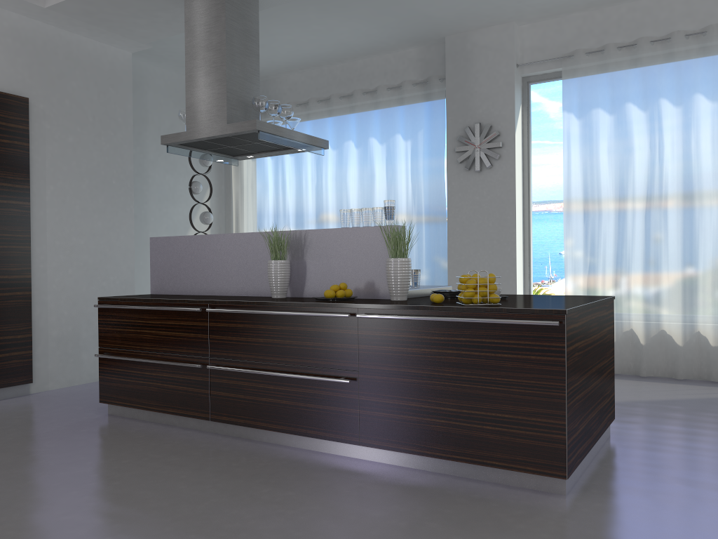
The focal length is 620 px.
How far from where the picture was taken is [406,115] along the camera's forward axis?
6.95 m

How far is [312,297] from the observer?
4.03 metres

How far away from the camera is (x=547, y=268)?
252 inches

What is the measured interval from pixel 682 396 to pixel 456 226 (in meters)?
2.71

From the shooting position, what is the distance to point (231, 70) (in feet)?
15.0

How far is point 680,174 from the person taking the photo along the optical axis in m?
5.54

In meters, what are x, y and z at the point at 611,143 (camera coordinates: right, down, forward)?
(2.38, -1.18, 5.84)

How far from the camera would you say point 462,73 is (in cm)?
656

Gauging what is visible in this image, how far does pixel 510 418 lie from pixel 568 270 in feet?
11.6

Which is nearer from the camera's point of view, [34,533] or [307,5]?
[34,533]

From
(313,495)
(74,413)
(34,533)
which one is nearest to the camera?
(34,533)

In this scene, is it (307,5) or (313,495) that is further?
(307,5)

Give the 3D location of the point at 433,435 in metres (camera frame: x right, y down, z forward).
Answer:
(0.37, 0.83, 3.12)

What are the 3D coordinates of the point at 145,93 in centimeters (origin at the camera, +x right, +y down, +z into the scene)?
(-254, -209, 740)

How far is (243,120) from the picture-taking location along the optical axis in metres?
4.69

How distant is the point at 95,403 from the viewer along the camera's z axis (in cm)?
487

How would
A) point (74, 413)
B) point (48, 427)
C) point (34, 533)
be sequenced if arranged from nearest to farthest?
point (34, 533)
point (48, 427)
point (74, 413)

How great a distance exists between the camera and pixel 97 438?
387 cm

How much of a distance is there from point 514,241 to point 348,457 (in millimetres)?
3546

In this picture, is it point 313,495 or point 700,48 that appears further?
point 700,48

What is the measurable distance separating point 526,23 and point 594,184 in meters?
1.80

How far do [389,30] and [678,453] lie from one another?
4.85m

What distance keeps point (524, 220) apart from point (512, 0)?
7.00ft
